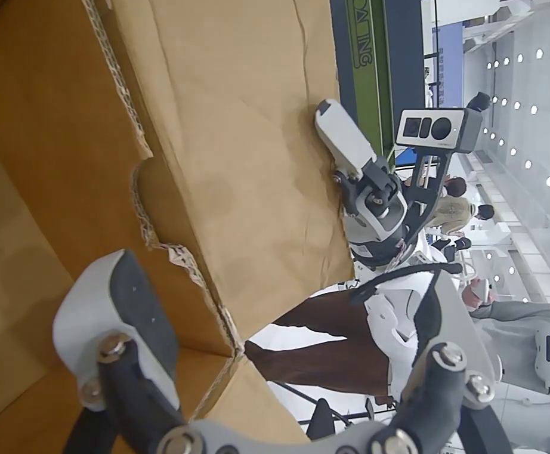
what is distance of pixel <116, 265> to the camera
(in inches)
3.7
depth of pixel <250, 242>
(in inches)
7.0
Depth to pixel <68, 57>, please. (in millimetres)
123
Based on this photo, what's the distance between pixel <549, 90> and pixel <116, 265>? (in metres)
7.228
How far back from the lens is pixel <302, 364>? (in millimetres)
1013
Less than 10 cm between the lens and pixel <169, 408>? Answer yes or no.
Yes.
